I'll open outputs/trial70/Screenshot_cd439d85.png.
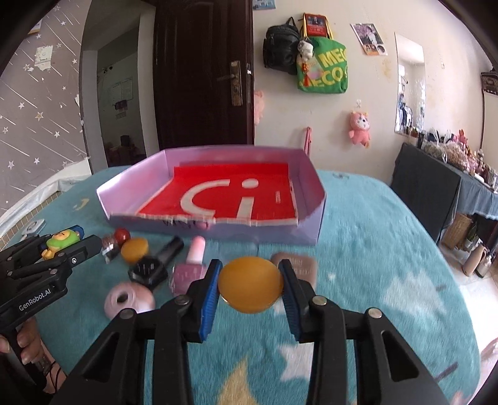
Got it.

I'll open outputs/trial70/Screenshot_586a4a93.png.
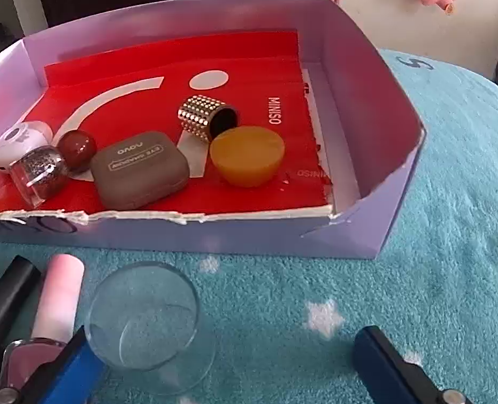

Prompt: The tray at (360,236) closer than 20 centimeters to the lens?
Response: Yes

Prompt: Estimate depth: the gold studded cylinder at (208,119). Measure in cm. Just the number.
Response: 17.4

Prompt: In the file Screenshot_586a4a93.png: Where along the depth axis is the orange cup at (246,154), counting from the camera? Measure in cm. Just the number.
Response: 15.8

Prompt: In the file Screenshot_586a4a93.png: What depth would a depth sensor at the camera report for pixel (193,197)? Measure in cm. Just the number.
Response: 16.3

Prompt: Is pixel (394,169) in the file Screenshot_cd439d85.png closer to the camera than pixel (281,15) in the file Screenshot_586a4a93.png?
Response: No

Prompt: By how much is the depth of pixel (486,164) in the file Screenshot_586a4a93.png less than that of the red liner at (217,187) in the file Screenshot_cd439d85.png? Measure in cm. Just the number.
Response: 17.3

